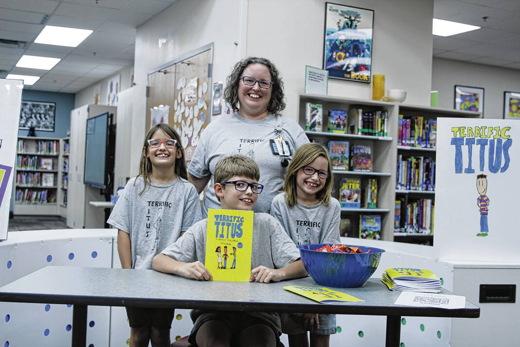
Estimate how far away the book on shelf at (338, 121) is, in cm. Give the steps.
Edges: (337, 109), (337, 133)
True size ≈ 19.7 cm
Size in the image = 133 − 109 = 24 px
Focal length ≈ 490 px
Distance = focal length × true size ÷ size in the image = 490 × 19.7 ÷ 24 = 402.2 cm
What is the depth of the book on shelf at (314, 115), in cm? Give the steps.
Edges: (314, 103), (313, 131)
True size ≈ 22.3 cm
Size in the image = √((314 − 313)² + (131 − 103)²) = 28 px
Distance = focal length × true size ÷ size in the image = 490 × 22.3 ÷ 28 = 390.2 cm
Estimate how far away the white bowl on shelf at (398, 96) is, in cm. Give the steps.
Edges: (388, 95), (406, 95)
True size ≈ 16.1 cm
Size in the image = 406 − 388 = 18 px
Distance = focal length × true size ÷ size in the image = 490 × 16.1 ÷ 18 = 438.3 cm
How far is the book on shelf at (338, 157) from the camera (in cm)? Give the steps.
Edges: (338, 140), (338, 170)
True size ≈ 24.6 cm
Size in the image = 170 − 140 = 30 px
Distance = focal length × true size ÷ size in the image = 490 × 24.6 ÷ 30 = 401.8 cm
